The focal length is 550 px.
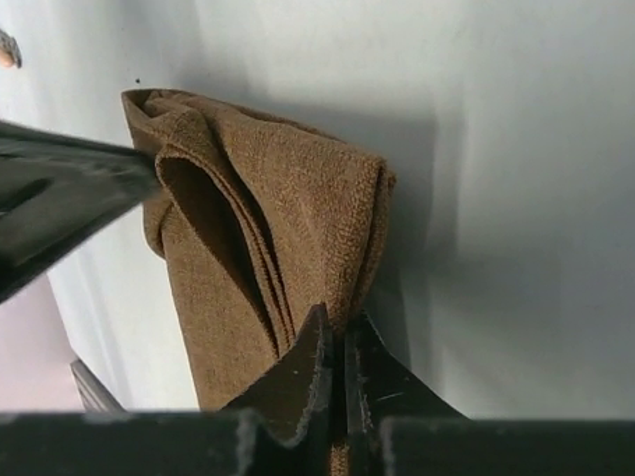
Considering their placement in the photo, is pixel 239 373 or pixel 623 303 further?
pixel 239 373

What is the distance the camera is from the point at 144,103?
21.9cm

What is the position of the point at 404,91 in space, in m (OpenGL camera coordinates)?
(0.022, 0.037, -0.137)

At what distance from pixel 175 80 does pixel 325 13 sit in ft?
0.364

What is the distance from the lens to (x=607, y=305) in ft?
0.356

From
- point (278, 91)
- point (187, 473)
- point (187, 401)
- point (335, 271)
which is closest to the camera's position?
point (187, 473)

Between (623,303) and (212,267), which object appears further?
(212,267)

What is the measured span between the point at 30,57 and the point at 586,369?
478 mm

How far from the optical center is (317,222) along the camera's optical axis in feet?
0.449

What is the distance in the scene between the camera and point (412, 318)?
0.160 meters

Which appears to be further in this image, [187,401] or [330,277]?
[187,401]

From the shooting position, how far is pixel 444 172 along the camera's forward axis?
13.4 centimetres

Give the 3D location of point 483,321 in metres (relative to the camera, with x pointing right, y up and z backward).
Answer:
(0.042, -0.021, -0.137)

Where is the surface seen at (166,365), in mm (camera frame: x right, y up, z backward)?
(-106, -88, -387)

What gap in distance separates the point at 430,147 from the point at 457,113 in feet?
0.039

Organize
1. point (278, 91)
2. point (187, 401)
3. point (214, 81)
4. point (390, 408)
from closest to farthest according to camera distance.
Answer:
point (390, 408) → point (278, 91) → point (214, 81) → point (187, 401)

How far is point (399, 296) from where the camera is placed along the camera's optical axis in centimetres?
16.1

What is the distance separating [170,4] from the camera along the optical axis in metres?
0.225

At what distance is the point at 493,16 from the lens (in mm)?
112

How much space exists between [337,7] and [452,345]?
97 mm

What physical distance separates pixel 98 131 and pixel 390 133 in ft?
0.866

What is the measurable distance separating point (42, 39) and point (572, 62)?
40.4 centimetres

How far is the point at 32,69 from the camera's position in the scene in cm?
45.4
